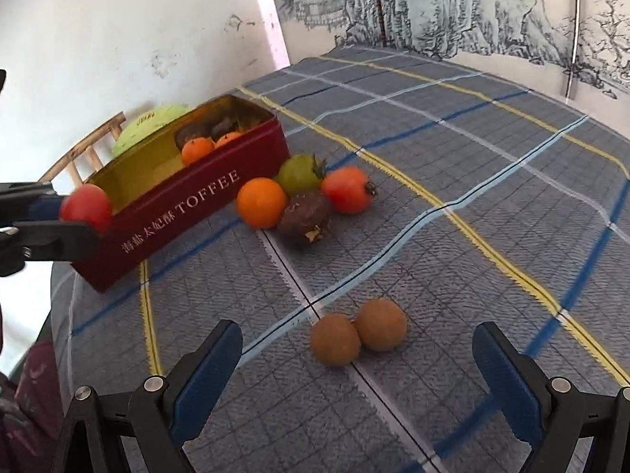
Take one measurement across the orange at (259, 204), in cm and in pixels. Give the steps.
True span ≈ 3.6 cm
Edge pixels: (249, 226), (272, 179)
Span in pixels = √((272 − 249)² + (226 − 179)²) = 52 px
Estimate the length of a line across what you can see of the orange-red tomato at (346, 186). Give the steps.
True span ≈ 3.4 cm
Edge pixels: (334, 170), (364, 209)
Span in pixels = √((364 − 334)² + (209 − 170)²) = 49 px
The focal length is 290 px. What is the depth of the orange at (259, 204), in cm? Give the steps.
Distance from the camera = focal length × true span ÷ span in pixels = 290 × 3.6 ÷ 52 = 20.1 cm
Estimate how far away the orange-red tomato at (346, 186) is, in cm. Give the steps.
Distance from the camera = focal length × true span ÷ span in pixels = 290 × 3.4 ÷ 49 = 20.1 cm
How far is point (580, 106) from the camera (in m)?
0.420
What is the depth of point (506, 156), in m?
0.236
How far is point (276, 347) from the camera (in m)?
0.144
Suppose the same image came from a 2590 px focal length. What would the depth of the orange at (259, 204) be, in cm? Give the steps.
Distance from the camera = focal length × true span ÷ span in pixels = 2590 × 3.6 ÷ 52 = 179.3 cm
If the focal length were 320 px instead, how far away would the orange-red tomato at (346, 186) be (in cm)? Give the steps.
Distance from the camera = focal length × true span ÷ span in pixels = 320 × 3.4 ÷ 49 = 22.2 cm
